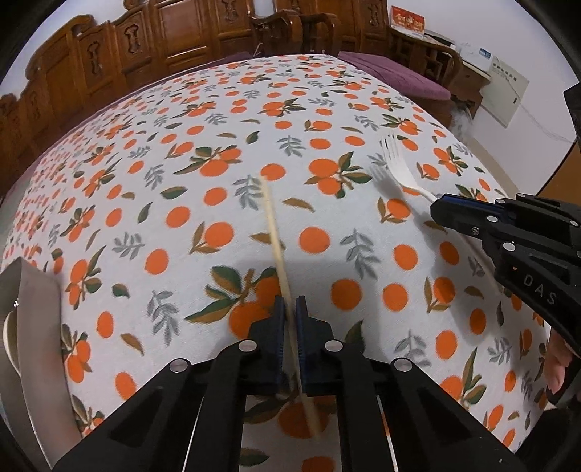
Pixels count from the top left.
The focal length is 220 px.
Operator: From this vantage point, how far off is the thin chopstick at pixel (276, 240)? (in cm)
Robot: 15.2 centimetres.
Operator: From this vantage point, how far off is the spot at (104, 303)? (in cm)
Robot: 12.5 centimetres.
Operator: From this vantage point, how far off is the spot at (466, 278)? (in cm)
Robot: 13.7 centimetres.
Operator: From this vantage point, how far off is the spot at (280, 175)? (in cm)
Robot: 18.2 centimetres.
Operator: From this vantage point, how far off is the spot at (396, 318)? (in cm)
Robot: 12.5 centimetres.
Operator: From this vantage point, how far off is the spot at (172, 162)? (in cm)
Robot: 19.5 centimetres.
